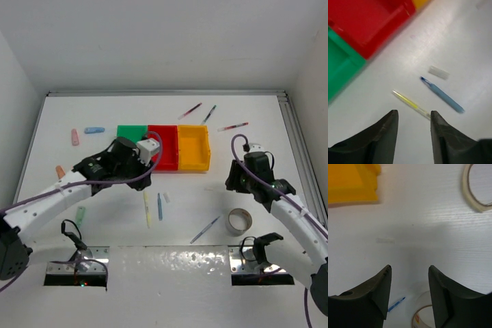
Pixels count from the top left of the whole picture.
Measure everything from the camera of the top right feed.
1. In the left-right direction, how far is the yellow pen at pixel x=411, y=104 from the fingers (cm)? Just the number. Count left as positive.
1.1
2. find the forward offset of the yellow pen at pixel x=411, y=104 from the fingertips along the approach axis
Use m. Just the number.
0.104
